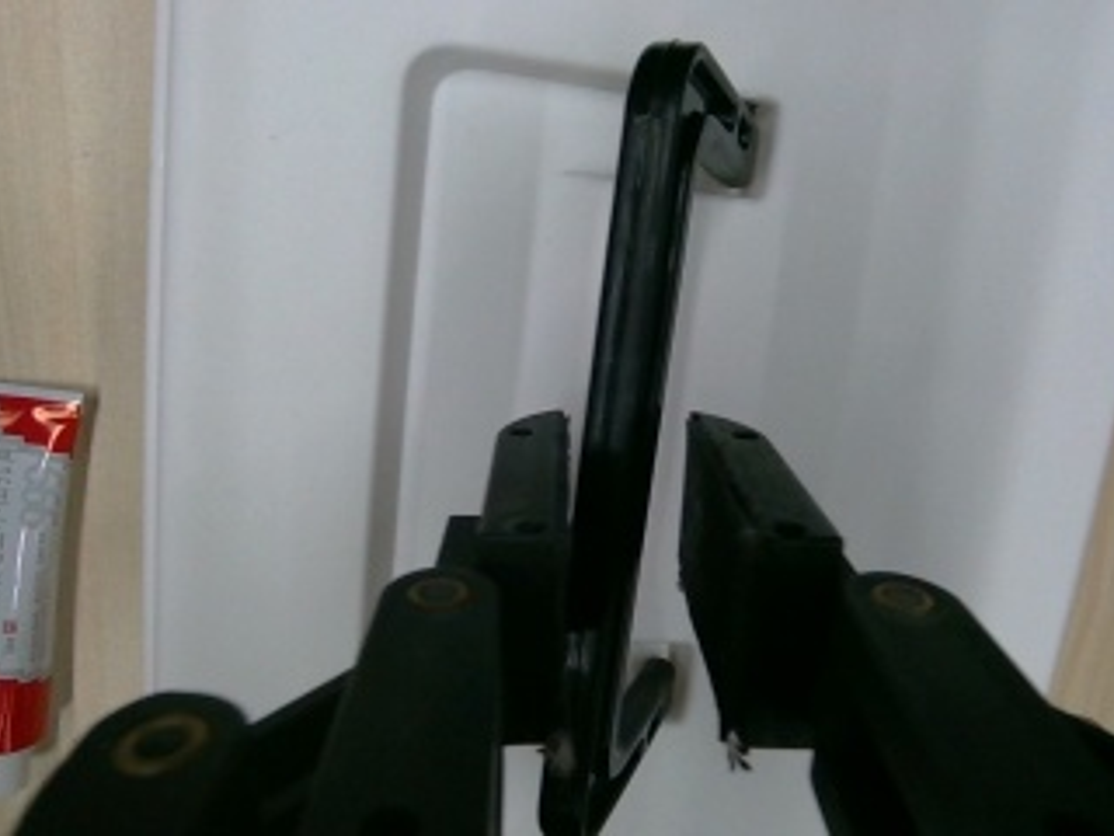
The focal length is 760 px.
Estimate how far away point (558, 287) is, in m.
0.266
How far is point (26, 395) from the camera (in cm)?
23.8
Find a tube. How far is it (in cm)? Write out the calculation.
Pixel: (26, 416)
Edges: (21, 785), (26, 388)
Size in pixels = √((26 - 21)² + (785 - 388)²) = 397 px
Physical size ≈ 13.3 cm
Depth = focal length · physical size / size in pixels = 760 · 13.3 / 397 = 25.5 cm
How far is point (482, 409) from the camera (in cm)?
26.9
